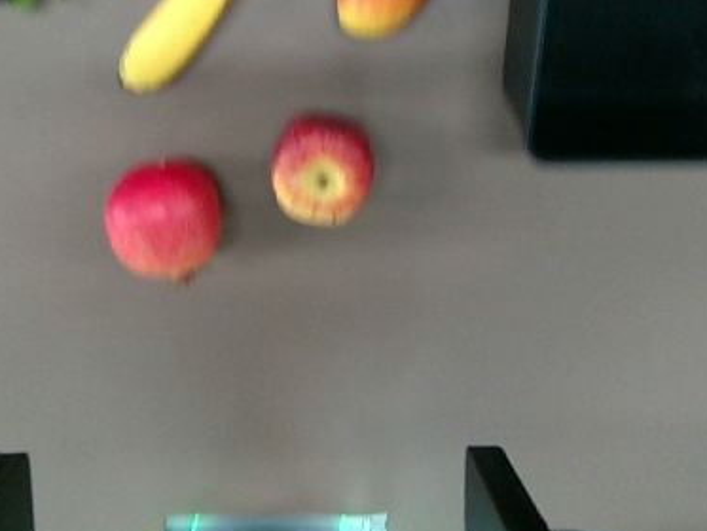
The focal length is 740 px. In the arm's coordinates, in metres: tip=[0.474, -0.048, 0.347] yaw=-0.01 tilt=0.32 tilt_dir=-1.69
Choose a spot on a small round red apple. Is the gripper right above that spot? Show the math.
Small round red apple: pixel (165, 203)
Spot straight below the gripper: (301, 71)
Error right in the picture ≈ -0.085 m
Error up in the picture ≈ -0.069 m
Picture right, in the arm's axes = (cos(yaw), sin(yaw)) = (cos(-0.01), sin(-0.01)) = (1.000, -0.010)
Picture up, in the arm's axes = (-sin(yaw), cos(yaw)) = (0.010, 1.000)
Move = error right * picture right + error up * picture up = -0.085 * (1.000, -0.010) + (-0.069) * (0.010, 1.000) = (-0.086, -0.068) m
Goal = tip + move = (0.474, -0.048) + (-0.086, -0.068) = (0.388, -0.116) m
Length of the move = sqrt((-0.086)^2 + (-0.068)^2) = 0.110 m
Lined up (within 0.02 m)? 0.110 >= 0.02, so no
